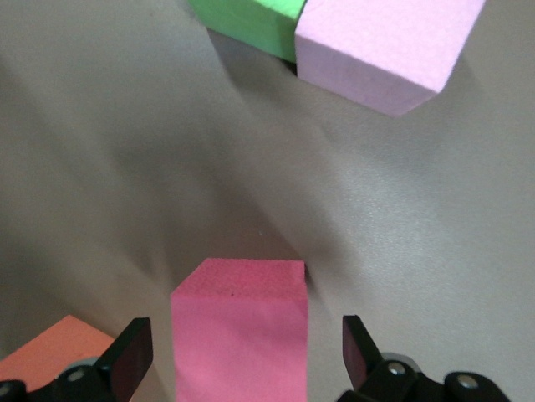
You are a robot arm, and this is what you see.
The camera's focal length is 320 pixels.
| distance from fingertips to the green block located at (264, 24) (inches) | 6 |
| gripper-frame up/down to the orange block located at (71, 341) (inches) | down 1 |
| the orange block located at (71, 341) distance to camera (inches) | 8 |
| the orange block located at (71, 341) lateral position vs fingertips (inches) | left 4 |
